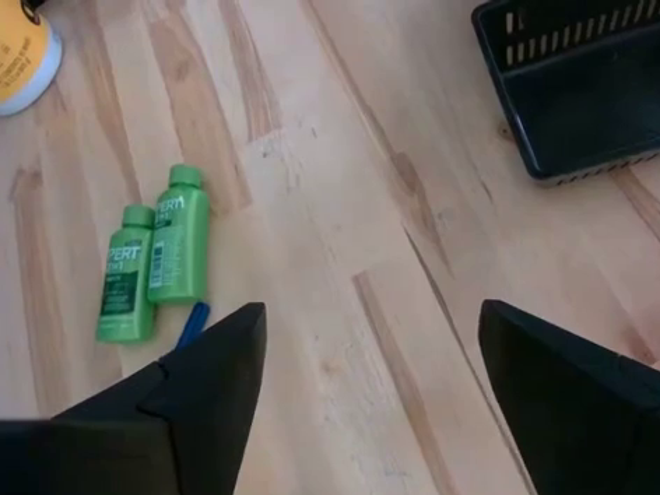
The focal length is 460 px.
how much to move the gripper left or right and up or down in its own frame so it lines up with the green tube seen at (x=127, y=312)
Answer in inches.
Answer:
It's 5.9 in left and 3.5 in down.
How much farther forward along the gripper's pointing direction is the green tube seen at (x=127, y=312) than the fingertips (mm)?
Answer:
About 171 mm.
